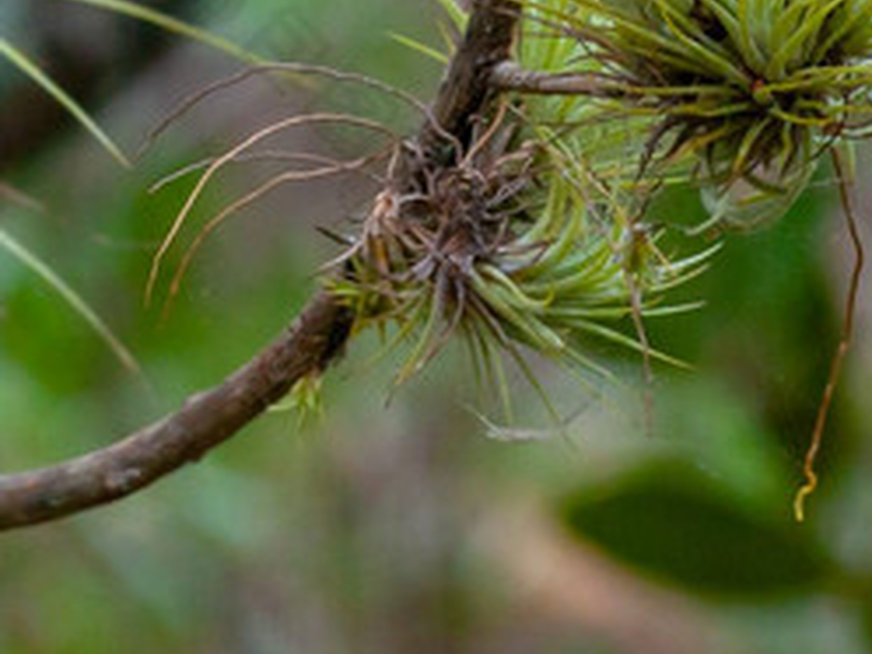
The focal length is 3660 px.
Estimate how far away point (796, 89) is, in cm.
60.8
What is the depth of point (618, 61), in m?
0.614
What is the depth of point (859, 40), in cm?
61.0
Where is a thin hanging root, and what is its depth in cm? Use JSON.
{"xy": [842, 344], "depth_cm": 59.8}
